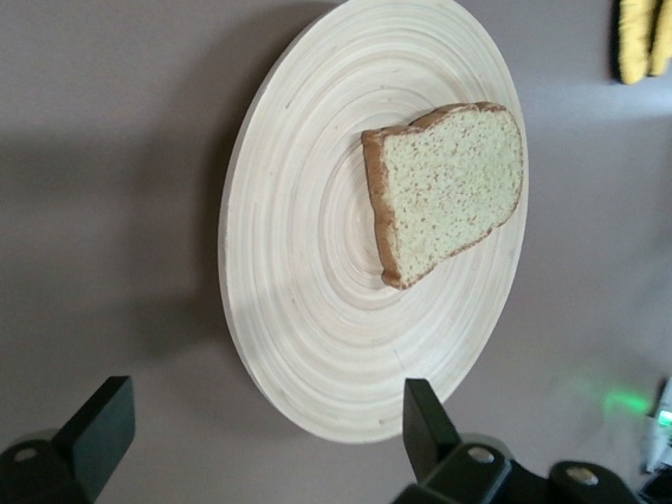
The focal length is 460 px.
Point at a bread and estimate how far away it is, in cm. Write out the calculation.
Location: (448, 192)
Edges: (436, 109), (459, 253)
Span in the image = √((459 - 436)² + (253 - 109)²) = 146 px
Actual span ≈ 11.3 cm
Distance from the camera = focal length · actual span / span in the image = 460 · 11.3 / 146 = 35.6 cm
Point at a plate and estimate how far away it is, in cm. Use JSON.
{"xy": [304, 252], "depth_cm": 29.0}
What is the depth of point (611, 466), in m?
0.886
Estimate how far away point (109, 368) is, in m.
0.240
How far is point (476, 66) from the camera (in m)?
0.343
